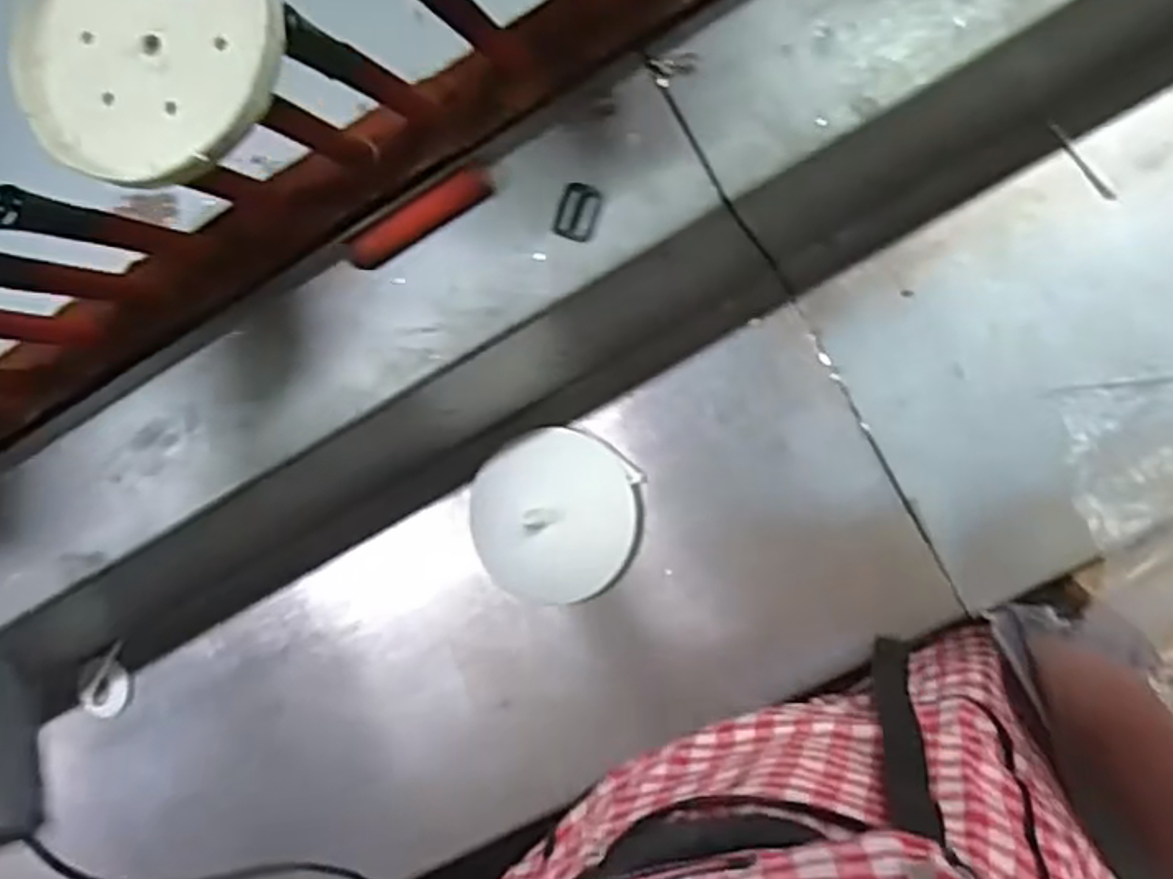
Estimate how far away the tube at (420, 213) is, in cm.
53.9
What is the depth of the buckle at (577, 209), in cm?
53.1
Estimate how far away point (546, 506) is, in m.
0.680
